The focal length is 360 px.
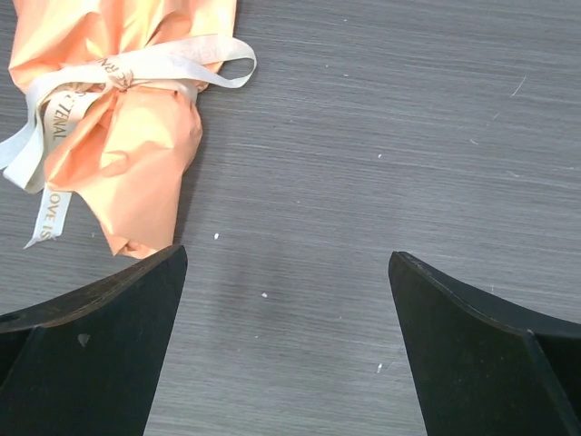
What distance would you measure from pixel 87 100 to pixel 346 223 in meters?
0.241

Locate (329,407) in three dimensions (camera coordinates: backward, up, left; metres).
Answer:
(-0.302, -0.162, -0.032)

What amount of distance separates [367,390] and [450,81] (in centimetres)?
30.9

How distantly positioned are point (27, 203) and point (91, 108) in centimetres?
12.1

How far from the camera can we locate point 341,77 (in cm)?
35.9

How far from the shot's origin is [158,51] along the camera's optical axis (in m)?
0.302

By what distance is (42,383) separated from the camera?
66mm

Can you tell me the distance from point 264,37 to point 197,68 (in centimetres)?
8.8

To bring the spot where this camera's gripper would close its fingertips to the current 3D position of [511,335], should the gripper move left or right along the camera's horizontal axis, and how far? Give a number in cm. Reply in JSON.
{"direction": "right", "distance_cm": 4.5}

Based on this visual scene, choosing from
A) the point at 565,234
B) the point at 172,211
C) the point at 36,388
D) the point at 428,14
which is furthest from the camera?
the point at 428,14

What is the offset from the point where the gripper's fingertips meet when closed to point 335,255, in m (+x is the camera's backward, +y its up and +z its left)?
(-0.177, -0.017, -0.043)

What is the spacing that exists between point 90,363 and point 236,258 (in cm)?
24.2

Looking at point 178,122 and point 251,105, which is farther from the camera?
point 251,105

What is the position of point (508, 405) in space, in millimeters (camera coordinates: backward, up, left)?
(-71, -38, -44)

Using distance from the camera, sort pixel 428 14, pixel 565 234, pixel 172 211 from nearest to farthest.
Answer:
pixel 172 211 → pixel 565 234 → pixel 428 14

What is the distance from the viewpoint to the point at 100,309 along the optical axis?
86mm

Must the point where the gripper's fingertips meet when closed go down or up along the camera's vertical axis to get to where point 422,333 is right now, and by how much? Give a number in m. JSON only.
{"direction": "down", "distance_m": 0.019}

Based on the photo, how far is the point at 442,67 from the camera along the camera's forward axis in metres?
0.363

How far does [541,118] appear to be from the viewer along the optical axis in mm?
355

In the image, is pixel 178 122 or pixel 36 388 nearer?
pixel 36 388

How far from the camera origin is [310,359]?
12.18 inches

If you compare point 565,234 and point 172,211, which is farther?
point 565,234

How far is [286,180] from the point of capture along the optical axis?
0.338 m

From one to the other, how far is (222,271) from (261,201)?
0.241 ft

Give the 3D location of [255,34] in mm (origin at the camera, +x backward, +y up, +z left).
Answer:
(-367, 190, 38)

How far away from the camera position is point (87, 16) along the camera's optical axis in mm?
286

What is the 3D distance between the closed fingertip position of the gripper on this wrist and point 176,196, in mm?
175
